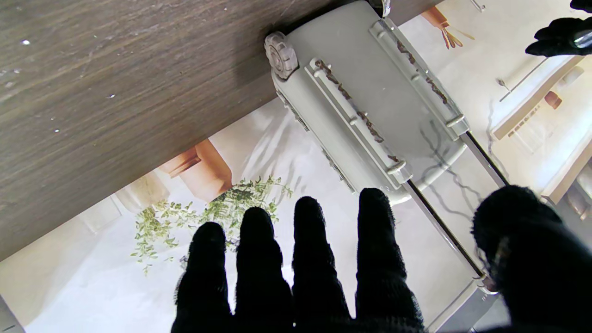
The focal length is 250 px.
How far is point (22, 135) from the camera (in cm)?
23.4
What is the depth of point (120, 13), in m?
0.192
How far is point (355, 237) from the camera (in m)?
0.521
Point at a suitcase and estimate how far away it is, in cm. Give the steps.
Position in the image: (360, 90)
Endpoints: (348, 188), (456, 106)
Span in the image = √((456 − 348)² + (188 − 106)²) = 136 px
Physical span ≈ 17.9 cm
Distance = focal length × physical span ÷ span in the image = 250 × 17.9 ÷ 136 = 32.9 cm
